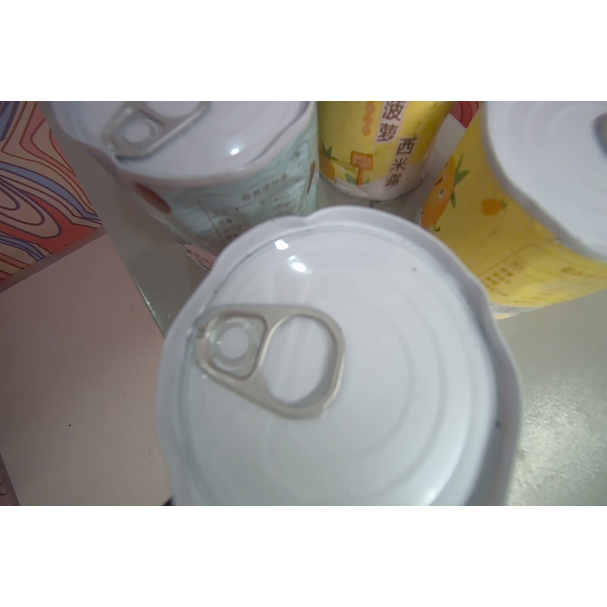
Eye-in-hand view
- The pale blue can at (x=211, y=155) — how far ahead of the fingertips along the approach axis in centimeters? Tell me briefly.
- About 1.4 centimeters along the axis.
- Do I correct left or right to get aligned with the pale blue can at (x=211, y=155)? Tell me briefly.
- The answer is left.
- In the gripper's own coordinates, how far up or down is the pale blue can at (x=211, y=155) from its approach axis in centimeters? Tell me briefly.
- 9.3 centimeters up in the tool frame.
